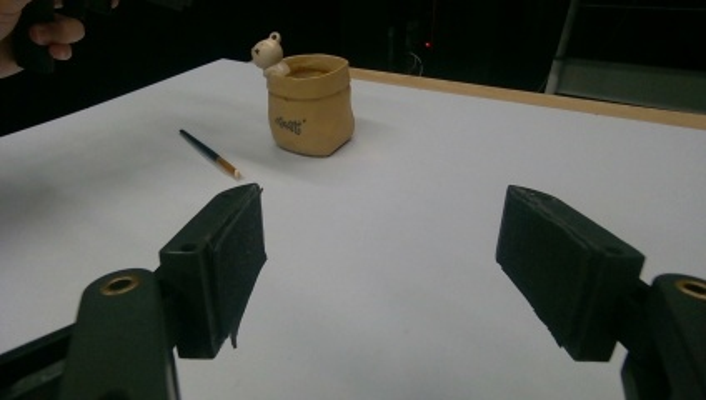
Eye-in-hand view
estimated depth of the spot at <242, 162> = 35.1 cm.
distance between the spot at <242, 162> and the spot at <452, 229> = 21.0 cm.
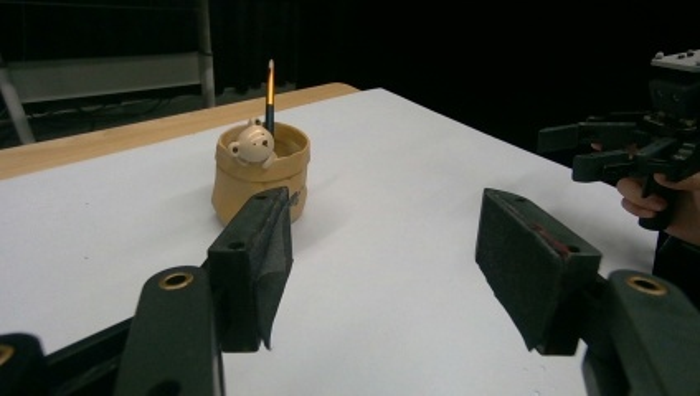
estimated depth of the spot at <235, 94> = 227.4 cm.
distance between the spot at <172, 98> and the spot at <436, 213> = 210.8 cm.
